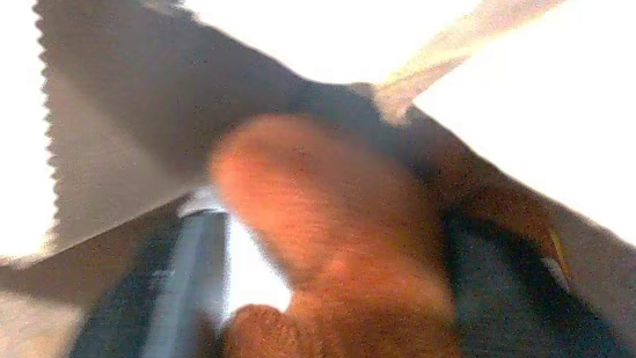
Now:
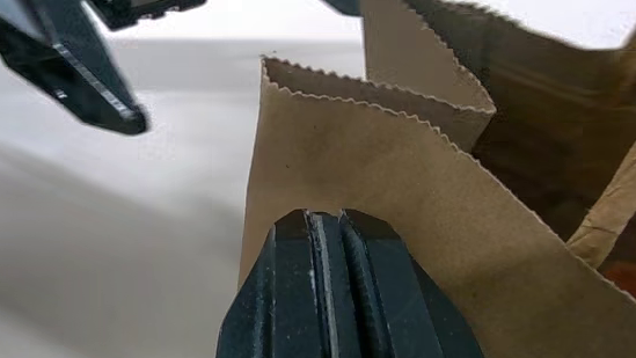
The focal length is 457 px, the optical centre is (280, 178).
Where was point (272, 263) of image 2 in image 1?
on the gripper
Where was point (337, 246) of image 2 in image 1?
on the gripper
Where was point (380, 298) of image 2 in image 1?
on the gripper
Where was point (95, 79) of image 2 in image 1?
moved
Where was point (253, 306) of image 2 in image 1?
on the gripper
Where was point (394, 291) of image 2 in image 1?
on the gripper
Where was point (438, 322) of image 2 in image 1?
on the gripper
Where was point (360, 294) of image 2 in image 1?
on the gripper
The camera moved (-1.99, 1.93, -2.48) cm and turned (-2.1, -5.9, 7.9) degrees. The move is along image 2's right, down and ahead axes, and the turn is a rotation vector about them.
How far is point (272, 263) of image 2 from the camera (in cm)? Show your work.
Same point in image 1: it moves with the camera, so can't triangulate
Depth by eye ≈ 7.0 cm
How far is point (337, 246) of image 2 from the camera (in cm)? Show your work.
Same point in image 1: it moves with the camera, so can't triangulate
Depth by eye ≈ 7.4 cm
